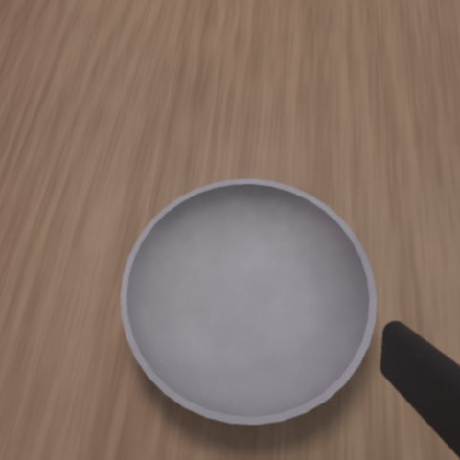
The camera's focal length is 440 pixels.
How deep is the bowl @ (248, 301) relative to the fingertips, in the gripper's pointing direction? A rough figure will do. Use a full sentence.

The gripper's remaining advance to be level with the bowl @ (248, 301) is 0.10 m.

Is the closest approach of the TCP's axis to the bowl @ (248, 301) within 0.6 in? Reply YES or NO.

NO.

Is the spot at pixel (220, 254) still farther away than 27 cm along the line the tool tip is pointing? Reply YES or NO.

NO.

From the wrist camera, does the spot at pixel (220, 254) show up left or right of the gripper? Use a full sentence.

To grasp the spot at pixel (220, 254), the jaws have to slide right.

